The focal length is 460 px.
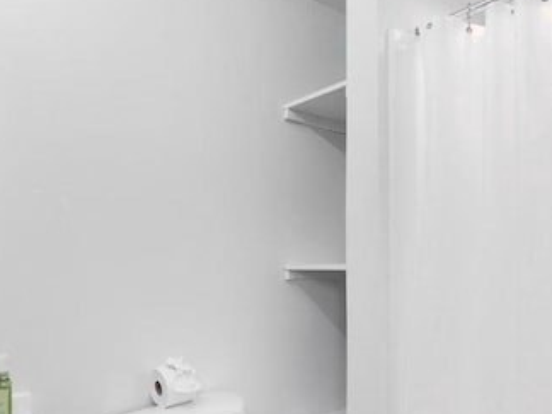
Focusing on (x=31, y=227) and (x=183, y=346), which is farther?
(x=183, y=346)

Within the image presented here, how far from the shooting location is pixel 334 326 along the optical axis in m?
2.16

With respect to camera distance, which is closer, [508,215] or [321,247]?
[508,215]

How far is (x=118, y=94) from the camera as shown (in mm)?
1454

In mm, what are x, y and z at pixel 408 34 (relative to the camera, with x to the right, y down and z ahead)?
(361, -489, 1450)

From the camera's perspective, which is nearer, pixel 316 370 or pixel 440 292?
pixel 440 292

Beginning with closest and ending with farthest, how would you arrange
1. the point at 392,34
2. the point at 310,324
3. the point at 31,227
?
the point at 31,227
the point at 392,34
the point at 310,324

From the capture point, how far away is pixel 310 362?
6.62 feet

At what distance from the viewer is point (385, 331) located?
143 centimetres

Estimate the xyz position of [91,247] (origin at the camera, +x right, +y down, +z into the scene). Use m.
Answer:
(-0.57, 0.13, 1.34)

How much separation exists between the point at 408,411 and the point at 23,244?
45.6 inches

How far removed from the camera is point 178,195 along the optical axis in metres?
1.59

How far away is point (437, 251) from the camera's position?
132 centimetres

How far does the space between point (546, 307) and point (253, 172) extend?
3.44ft

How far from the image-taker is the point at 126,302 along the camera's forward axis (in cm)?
141

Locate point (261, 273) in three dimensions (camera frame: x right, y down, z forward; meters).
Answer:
(-0.07, 0.27, 1.85)

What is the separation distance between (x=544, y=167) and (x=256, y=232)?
96cm

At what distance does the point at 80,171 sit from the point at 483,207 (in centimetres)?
111

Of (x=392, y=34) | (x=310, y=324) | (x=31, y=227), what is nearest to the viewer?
(x=31, y=227)

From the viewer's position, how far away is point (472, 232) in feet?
4.22

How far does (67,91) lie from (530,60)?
1.22m

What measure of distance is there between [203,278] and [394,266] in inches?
25.7

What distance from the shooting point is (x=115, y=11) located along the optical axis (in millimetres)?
1478
